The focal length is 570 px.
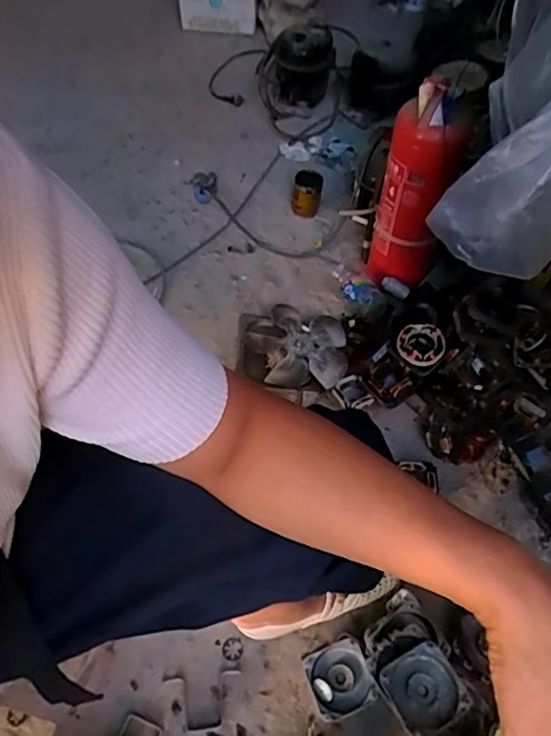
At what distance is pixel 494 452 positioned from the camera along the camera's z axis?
3.112 ft

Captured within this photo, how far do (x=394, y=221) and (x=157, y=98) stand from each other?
86.2 centimetres

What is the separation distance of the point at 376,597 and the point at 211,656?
0.805 feet

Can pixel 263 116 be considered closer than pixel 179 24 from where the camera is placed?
Yes

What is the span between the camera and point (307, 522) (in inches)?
14.25

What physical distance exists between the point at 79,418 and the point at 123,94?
1.441m

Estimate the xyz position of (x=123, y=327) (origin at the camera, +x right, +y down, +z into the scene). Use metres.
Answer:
(-0.074, -0.020, 0.276)

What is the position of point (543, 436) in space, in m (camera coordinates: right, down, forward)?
(0.436, 0.112, 0.923)

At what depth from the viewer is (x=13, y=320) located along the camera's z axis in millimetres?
220

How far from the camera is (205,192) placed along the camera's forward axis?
1318 mm

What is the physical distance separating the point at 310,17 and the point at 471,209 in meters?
1.204

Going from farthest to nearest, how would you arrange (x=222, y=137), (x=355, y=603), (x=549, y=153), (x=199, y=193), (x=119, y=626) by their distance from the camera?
(x=222, y=137), (x=199, y=193), (x=355, y=603), (x=549, y=153), (x=119, y=626)

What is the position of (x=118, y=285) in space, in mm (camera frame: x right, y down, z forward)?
(-73, -38, 263)

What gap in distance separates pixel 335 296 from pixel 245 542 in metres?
0.787

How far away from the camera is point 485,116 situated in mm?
1230

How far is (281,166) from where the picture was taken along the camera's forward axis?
1401 mm

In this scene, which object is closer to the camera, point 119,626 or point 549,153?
point 119,626

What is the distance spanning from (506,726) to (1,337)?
31.0cm

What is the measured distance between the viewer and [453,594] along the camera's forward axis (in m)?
0.329

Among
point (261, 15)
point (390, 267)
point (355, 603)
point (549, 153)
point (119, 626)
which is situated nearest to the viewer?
point (119, 626)

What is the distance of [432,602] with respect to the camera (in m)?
0.830

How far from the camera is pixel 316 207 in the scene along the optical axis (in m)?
1.281

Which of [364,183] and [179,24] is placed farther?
[179,24]
